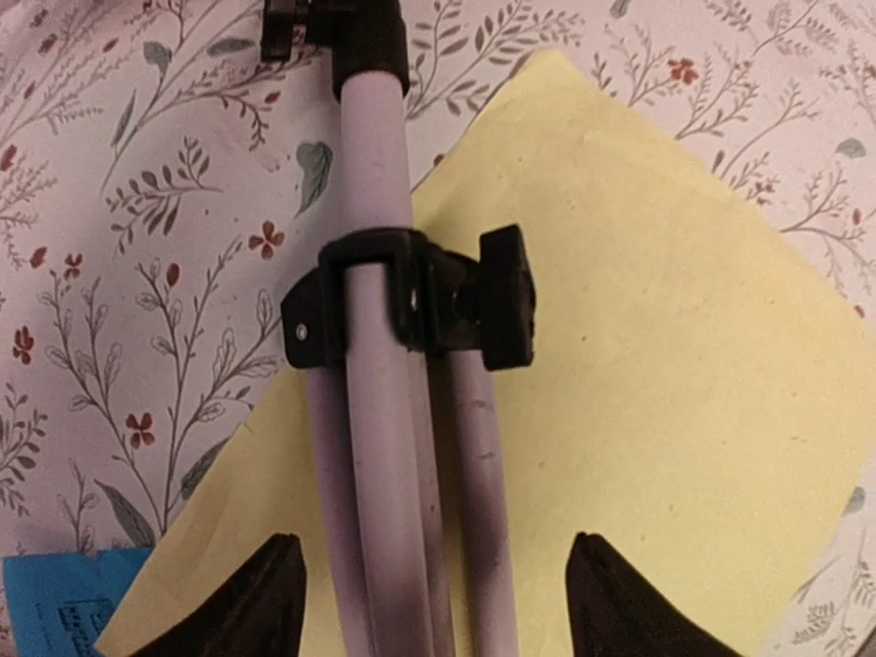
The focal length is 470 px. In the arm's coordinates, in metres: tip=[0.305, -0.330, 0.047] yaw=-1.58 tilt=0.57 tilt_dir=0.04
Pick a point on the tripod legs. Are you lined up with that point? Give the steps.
Tripod legs: at (397, 466)
Spot straight below the gripper: (435, 558)
Offset right in the picture ≈ -0.007 m
Offset up in the picture ≈ 0.022 m
Picture right, in the arm's axes = (cos(yaw), sin(yaw)) = (cos(-1.58), sin(-1.58)) = (-0.009, -1.000)
Picture up, in the arm's axes = (-sin(yaw), cos(yaw)) = (1.000, -0.009)
Move = offset right · picture right + offset up · picture up = -0.007 · (-0.009, -1.000) + 0.022 · (1.000, -0.009) = (0.022, 0.007) m
New position = tip + move = (0.305, -0.330) + (0.022, 0.007) = (0.327, -0.323) m
Distance to move = √(0.022² + 0.007²) = 0.023 m
Lined up (within 0.02 m)? 0.023 ≥ 0.02, so no
